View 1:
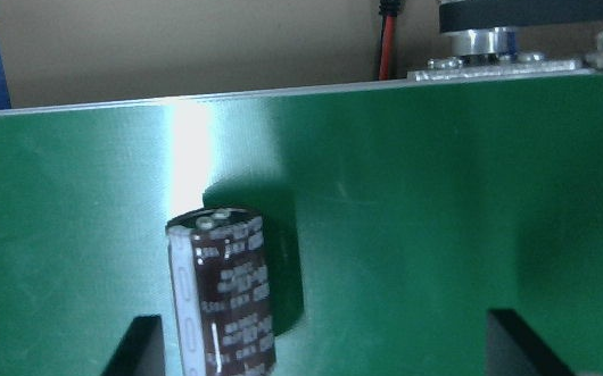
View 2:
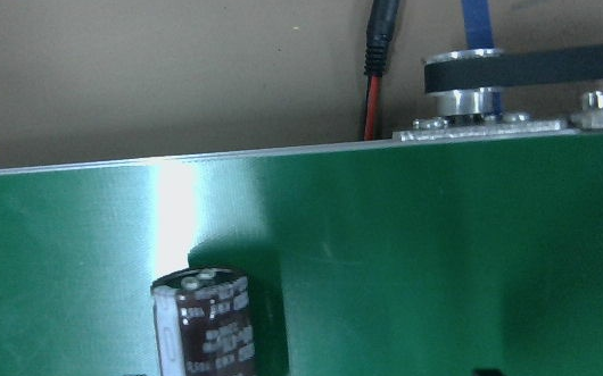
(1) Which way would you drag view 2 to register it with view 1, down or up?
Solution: up
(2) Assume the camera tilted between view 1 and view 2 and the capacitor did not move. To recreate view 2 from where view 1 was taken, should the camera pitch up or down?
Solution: up
